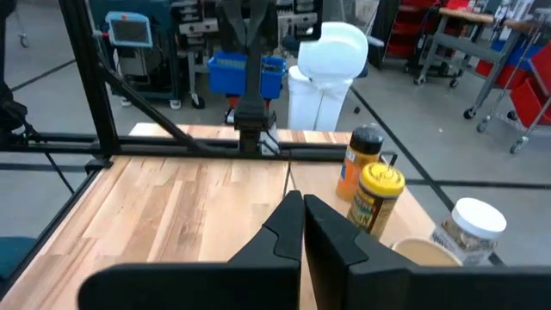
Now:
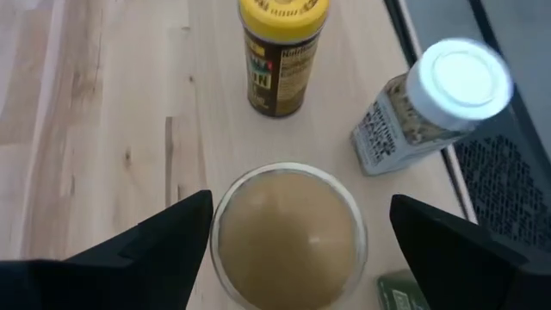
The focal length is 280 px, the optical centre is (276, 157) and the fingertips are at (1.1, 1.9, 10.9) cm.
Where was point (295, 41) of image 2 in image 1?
[391, 196]
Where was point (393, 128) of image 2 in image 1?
[450, 244]
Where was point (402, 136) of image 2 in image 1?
[458, 247]
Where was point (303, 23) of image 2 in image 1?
[396, 188]
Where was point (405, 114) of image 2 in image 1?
[456, 234]
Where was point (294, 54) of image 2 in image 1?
[388, 203]
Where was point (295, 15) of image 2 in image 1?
[392, 184]
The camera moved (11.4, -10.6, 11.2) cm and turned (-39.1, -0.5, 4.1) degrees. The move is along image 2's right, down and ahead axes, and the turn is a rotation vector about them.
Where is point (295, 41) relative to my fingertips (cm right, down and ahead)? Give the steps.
In image 1: (391, 196)
Lens distortion: small
Without the rotation = (391, 196) rotated by (39.1, 0.5, -4.1) degrees = (409, -24)
Shift in x = 409 - 295 = 114 px
Pixels from centre = 409 - 276 = 133 px
Depth = (focal length · move right - pixels from centre · move ahead) / shift = (280 · 11.4 - 133 · 11.2) / 114 = (3192 - 1489.6) / 114 = 1702.4 / 114 = 14.9 cm
Right of the camera = (x - centre x) · depth / focal length = (295 - 276) · 14.9 / 280 = 1.0 cm
Down from the camera = (y - centre y) · depth / focal length = (41 - 157) · 14.9 / 280 = -6.2 cm
From the fingertips = (right, down, depth) - fingertips = (1.0, -6.2, 14.9) - (1.1, 1.9, 10.9) = (-0.1, -8.1, 4.0) cm
Between the fingers? no
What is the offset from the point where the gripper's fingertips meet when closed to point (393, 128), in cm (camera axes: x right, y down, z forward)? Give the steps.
In image 1: (450, 244)
Lens distortion: small
Without the rotation = (450, 244) rotated by (39.1, 0.5, -4.1) degrees = (460, 31)
Shift in y = 31 - 128 = -97 px
Pixels from centre = 31 - 157 = -126 px
Depth = (focal length · move down - pixels from centre · move ahead) / shift = (280 · (-10.6) - (-126) · 11.2) / (-97) = (-2968 - (-1411.2)) / (-97) = -1556.8 / (-97) = 16.0 cm
Right of the camera = (x - centre x) · depth / focal length = (393 - 276) · 16.0 / 280 = 6.7 cm
Down from the camera = (y - centre y) · depth / focal length = (128 - 157) · 16.0 / 280 = -1.7 cm
From the fingertips = (right, down, depth) - fingertips = (6.7, -1.7, 16.0) - (1.1, 1.9, 10.9) = (5.6, -3.6, 5.1) cm
Between the fingers? no
